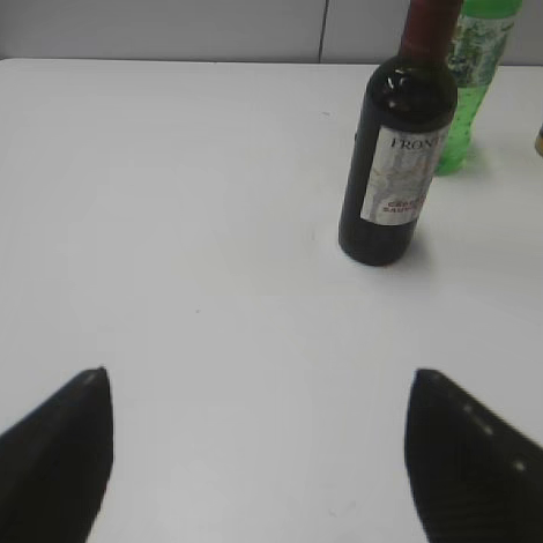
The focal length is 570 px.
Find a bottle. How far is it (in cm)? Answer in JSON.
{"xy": [410, 97], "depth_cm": 34.9}
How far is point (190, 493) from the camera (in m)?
0.329
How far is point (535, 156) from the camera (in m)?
0.558
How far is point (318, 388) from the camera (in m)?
0.377
